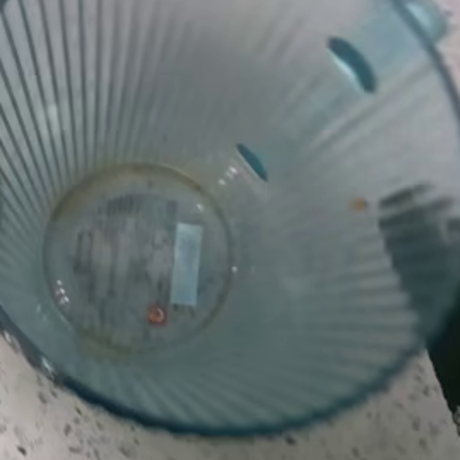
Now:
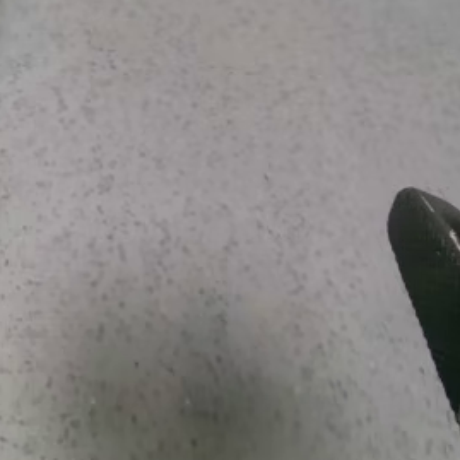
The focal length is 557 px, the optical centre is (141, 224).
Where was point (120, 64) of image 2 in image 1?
out of view
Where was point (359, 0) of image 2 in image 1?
out of view
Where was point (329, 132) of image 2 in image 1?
out of view
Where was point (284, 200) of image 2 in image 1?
out of view
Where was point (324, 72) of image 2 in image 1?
out of view
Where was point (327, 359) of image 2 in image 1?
out of view
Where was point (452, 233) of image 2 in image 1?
on the gripper
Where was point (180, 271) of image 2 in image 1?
out of view
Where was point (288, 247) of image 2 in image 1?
out of view
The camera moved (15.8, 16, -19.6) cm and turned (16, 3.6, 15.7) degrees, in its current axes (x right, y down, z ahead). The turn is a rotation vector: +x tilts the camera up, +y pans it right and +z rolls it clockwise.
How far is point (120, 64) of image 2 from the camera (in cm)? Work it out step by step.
In image 1: out of view, so can't triangulate
Estimated depth ≈ 40.0 cm
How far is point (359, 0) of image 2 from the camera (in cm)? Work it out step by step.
In image 1: out of view, so can't triangulate
Estimated depth ≈ 46.1 cm
